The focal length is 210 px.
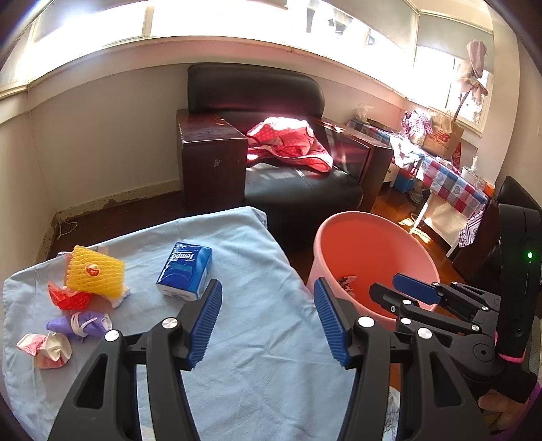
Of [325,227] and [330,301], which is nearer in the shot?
[330,301]

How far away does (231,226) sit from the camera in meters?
0.34

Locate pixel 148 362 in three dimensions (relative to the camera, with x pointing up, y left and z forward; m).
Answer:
(-0.044, 0.040, 0.051)

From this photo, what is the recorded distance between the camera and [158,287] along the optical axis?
21.8 centimetres

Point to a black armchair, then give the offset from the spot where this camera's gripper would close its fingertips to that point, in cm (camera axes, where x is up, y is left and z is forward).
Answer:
(299, 189), offset (18.1, -11.2, 61.4)

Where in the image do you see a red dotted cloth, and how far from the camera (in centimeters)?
[288, 142], 88.3 centimeters

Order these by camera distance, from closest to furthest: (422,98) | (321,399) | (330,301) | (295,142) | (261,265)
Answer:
(330,301) < (321,399) < (261,265) < (295,142) < (422,98)

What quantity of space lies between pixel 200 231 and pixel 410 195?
209.5 centimetres

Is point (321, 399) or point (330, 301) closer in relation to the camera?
point (330, 301)

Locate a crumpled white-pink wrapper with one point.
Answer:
[46,346]

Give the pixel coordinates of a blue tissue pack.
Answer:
[185,271]

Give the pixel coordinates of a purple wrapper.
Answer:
[80, 324]

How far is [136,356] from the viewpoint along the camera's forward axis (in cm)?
6.0

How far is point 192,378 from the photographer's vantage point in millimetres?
163

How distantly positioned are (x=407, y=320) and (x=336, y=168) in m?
0.94

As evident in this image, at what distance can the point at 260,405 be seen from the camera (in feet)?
0.49

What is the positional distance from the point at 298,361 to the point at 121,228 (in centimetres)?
115.4

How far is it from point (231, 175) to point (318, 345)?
0.50m

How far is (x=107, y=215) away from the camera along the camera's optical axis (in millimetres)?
1014

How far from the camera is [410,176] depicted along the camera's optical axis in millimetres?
1673

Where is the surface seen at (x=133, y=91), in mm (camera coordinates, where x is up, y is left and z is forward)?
(721, 707, 736)

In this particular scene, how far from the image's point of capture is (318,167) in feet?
2.83

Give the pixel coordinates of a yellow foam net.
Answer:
(95,271)
